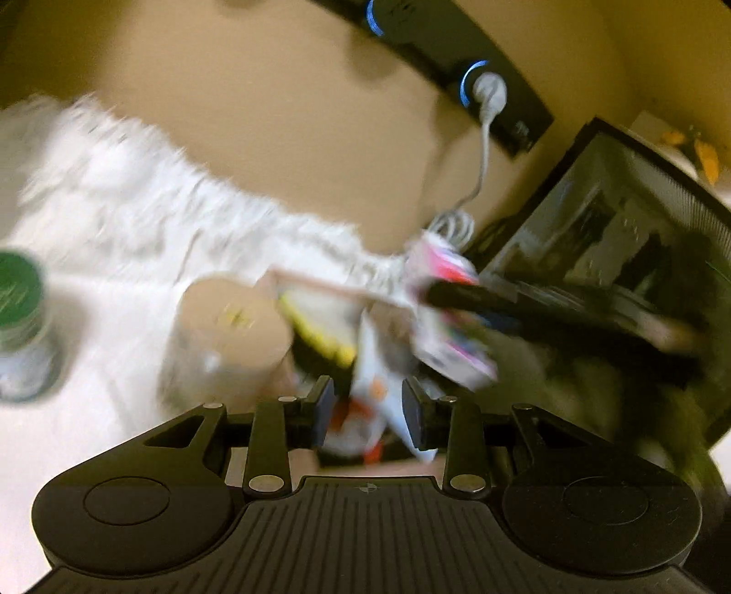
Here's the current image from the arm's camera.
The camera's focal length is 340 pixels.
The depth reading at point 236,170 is 11.6 inches.
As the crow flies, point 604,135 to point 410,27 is 9.8 inches.
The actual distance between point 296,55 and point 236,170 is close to 4.9 inches.
